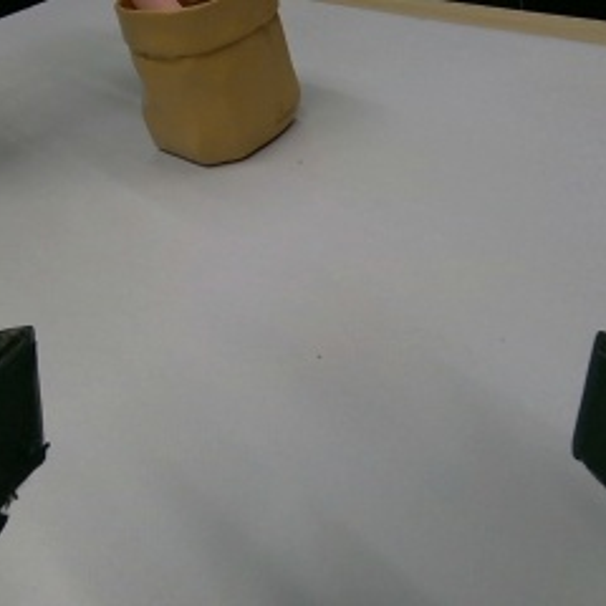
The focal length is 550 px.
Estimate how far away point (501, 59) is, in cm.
32.1
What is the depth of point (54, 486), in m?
0.17
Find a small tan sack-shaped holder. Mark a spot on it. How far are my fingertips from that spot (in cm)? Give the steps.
Where the fingertips would meet: at (294, 345), depth ≈ 11.2 cm
Small tan sack-shaped holder: at (210, 51), depth ≈ 24.4 cm
Ahead = object depth - fingertip depth = 24.4 - 11.2 = 13.2 cm
Right of the fingertips ≈ -2.7 cm
Down from the fingertips ≈ -12.1 cm
Total distance = √(ahead² + right² + down²) = √(13.2² + (-2.7)² + (-12.1)²) = 18.1 cm
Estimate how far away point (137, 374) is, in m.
0.20
